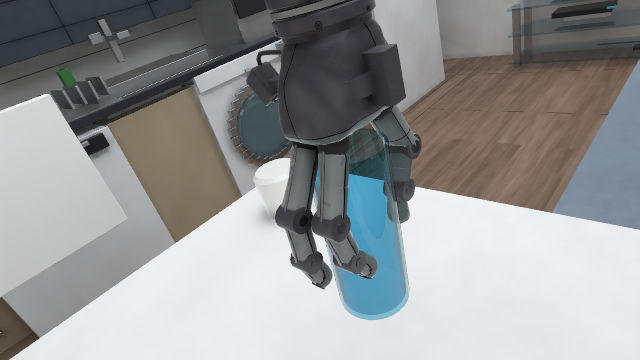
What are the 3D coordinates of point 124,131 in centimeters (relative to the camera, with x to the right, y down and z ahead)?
(-86.7, -21.5, 169.2)

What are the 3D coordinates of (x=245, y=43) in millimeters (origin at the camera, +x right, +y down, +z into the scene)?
(-431, -790, 2209)

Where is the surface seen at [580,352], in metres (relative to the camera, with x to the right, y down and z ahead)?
(0.264, 0.175, 0.387)

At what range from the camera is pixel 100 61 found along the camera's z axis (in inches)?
93.29

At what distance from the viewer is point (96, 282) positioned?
162.4cm

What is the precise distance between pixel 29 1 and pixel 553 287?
240.7 centimetres

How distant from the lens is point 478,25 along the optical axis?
3645 millimetres

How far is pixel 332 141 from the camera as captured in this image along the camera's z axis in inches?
8.40

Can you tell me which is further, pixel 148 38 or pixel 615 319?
pixel 148 38

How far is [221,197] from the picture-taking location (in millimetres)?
2096

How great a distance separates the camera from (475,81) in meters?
3.240

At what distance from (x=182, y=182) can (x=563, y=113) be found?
7.495 feet

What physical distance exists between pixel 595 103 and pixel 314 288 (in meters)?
2.561

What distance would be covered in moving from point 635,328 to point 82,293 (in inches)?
71.19

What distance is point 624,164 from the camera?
1.105m

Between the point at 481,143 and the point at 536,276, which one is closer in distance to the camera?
the point at 536,276

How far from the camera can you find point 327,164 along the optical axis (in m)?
0.222

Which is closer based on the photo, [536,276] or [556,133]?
[536,276]

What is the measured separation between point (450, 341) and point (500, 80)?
123.65 inches

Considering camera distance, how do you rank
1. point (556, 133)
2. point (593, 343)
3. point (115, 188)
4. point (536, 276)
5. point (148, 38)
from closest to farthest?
1. point (593, 343)
2. point (536, 276)
3. point (115, 188)
4. point (556, 133)
5. point (148, 38)

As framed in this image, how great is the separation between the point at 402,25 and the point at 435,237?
267.8 centimetres

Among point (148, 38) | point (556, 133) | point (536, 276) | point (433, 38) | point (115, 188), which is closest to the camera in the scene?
point (536, 276)

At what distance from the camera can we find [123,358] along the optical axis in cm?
55.2
